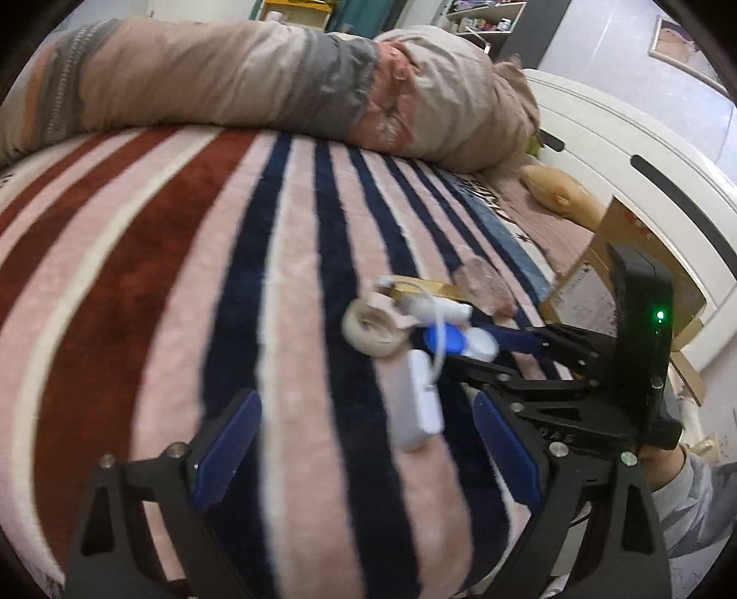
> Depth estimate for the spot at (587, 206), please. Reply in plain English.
Looking through the camera, the spot at (587, 206) is about 460 mm away.
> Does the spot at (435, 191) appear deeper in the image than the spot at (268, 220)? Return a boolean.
True
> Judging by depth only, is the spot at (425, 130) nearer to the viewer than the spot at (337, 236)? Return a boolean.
False
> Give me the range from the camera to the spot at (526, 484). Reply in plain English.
From the viewpoint of this photo, the spot at (526, 484) is 64 mm away.
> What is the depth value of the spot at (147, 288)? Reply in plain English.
The estimated depth of the spot at (147, 288) from the camera is 145 mm.
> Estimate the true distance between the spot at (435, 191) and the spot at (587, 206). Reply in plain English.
From the spot at (435, 191) to the spot at (587, 206) it is 370 mm.
